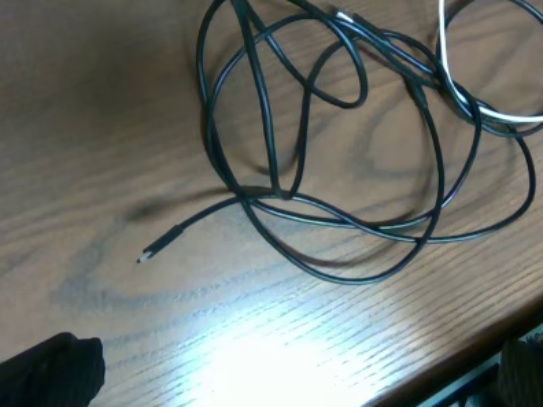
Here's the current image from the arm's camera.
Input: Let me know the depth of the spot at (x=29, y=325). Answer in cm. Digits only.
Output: 28.2
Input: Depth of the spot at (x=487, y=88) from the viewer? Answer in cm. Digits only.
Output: 34.2
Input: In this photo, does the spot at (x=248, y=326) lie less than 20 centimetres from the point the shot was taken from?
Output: No
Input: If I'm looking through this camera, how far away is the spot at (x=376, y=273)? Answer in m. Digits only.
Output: 0.318
